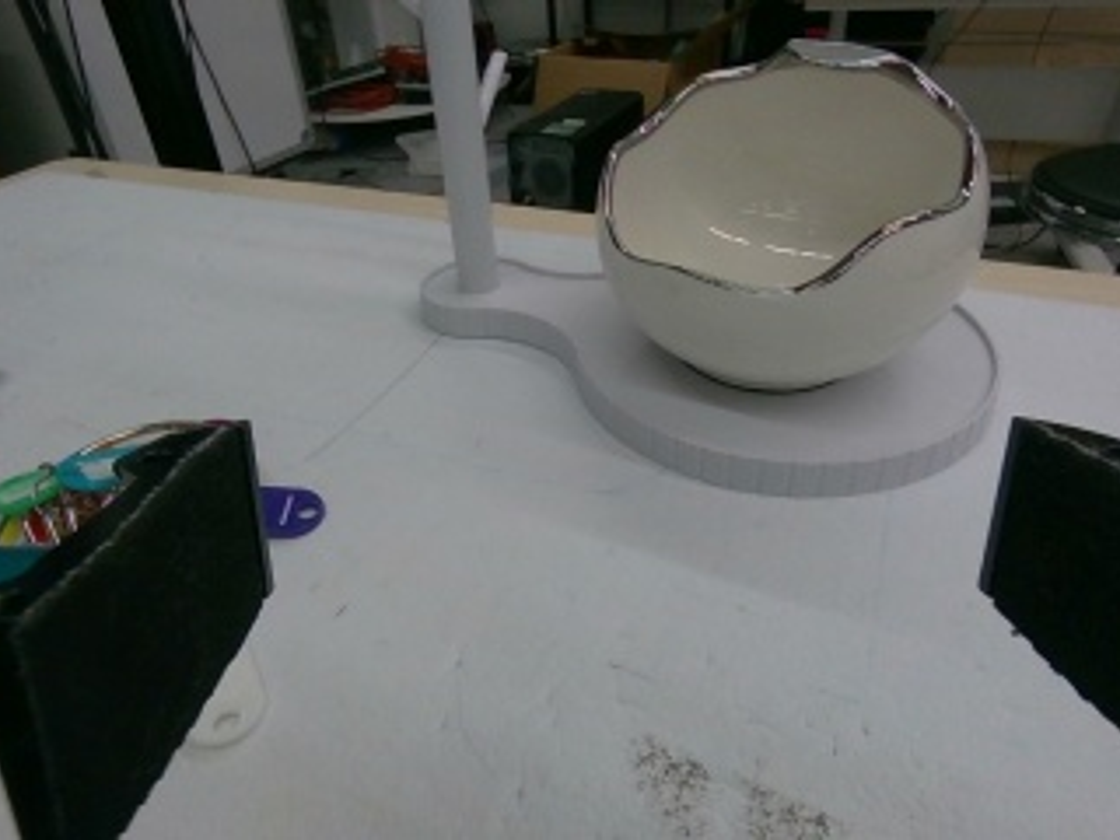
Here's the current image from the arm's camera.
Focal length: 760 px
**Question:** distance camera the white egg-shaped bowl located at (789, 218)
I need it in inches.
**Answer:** 12.5 in.

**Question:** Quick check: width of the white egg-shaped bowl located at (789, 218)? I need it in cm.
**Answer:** 12.4 cm.

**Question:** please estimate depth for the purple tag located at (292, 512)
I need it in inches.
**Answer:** 10.4 in.

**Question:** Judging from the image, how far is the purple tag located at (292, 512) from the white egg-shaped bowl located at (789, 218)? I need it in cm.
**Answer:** 22.8 cm.

